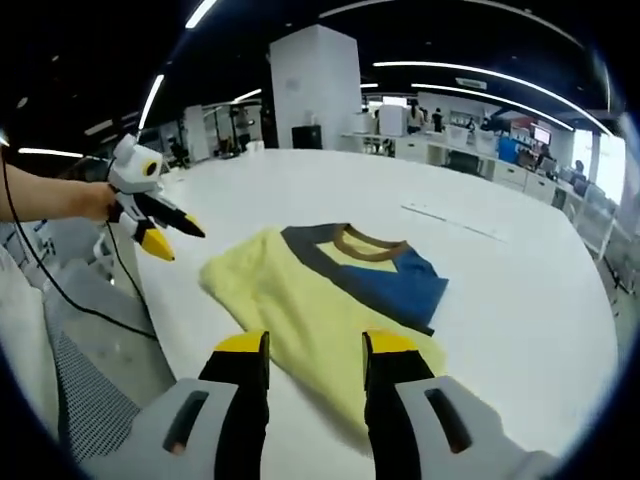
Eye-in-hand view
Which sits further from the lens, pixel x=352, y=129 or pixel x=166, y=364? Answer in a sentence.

Of pixel x=166, y=364 and pixel x=352, y=129, the one farther from the camera is pixel x=352, y=129.

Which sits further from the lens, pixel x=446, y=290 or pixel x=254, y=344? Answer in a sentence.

Of pixel x=254, y=344 and pixel x=446, y=290, the one farther from the camera is pixel x=446, y=290.

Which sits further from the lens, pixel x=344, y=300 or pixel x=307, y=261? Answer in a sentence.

Of pixel x=307, y=261 and pixel x=344, y=300, the one farther from the camera is pixel x=307, y=261.

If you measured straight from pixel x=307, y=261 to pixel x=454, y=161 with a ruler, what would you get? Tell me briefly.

Straight-line distance, pixel x=307, y=261 to pixel x=454, y=161: 3.172 m.

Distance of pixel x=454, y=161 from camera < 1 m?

nope

